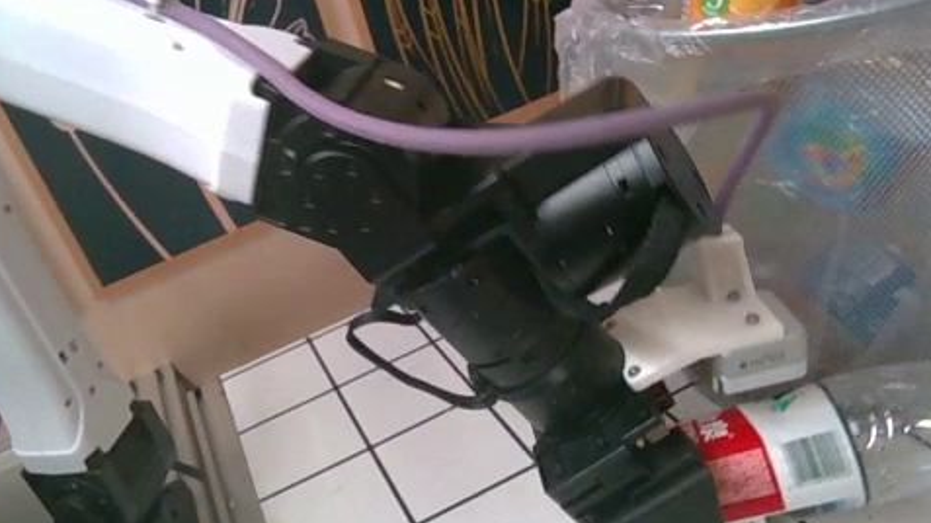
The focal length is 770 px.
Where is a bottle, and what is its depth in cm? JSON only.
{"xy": [859, 438], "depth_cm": 36.7}
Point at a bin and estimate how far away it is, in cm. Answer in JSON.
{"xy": [867, 213], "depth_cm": 40.4}
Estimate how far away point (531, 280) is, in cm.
30.7
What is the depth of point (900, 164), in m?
0.383
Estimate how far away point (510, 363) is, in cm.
33.0
